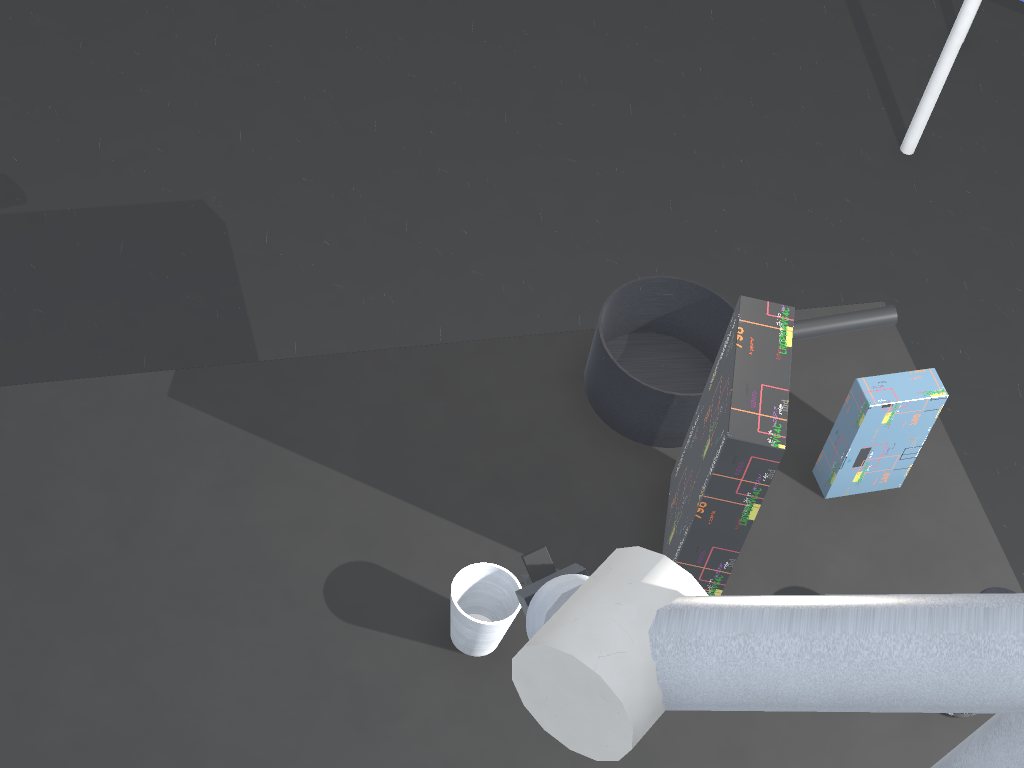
Report the depth value at the box seen at (879, 432). Report lengths in metres. Just the number. -> 2.21
Report the depth value at the spot at pixel (922, 123). Report lengths in metres. Just the number. -> 4.04
Report the depth value at the cup seen at (482, 607). Report lengths in metres. Just the number. -> 2.11
Report the depth value at the spot at pixel (613, 705). Report lengths in metres. Just the number. -> 1.36
Report the depth value at the spot at pixel (856, 346). Report lengths in metres. Just the number. -> 2.44
Report the depth value at the spot at pixel (712, 347). Report lengths in metres. Just the number. -> 2.37
